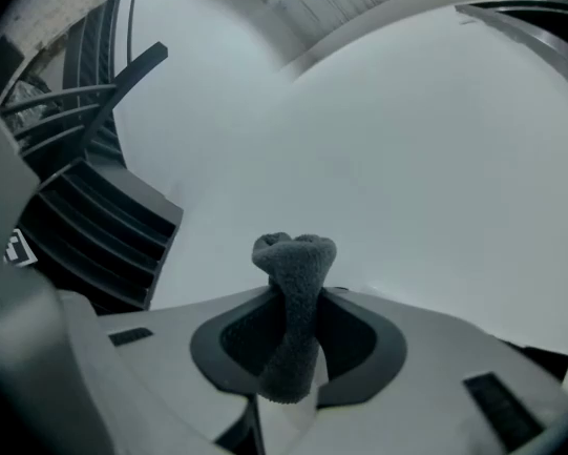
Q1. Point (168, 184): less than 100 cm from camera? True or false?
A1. false

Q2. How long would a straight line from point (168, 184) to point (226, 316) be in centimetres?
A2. 244.3 cm

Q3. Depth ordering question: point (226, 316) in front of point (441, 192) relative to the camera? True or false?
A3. true

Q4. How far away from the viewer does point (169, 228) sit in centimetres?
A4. 136.6 cm

